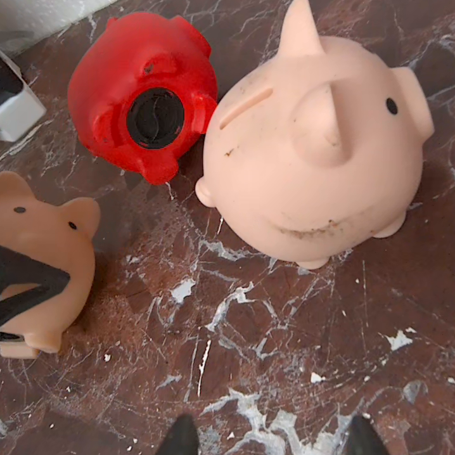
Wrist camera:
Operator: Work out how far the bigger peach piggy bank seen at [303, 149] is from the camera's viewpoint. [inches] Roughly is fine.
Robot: About 7 inches.
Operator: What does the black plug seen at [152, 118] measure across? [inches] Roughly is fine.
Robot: About 2 inches.
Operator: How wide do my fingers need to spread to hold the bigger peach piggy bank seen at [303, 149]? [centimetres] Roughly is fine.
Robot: About 10 centimetres.
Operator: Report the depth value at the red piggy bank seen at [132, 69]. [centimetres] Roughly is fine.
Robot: About 29 centimetres.
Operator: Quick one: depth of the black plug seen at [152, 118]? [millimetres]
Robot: About 317 millimetres.
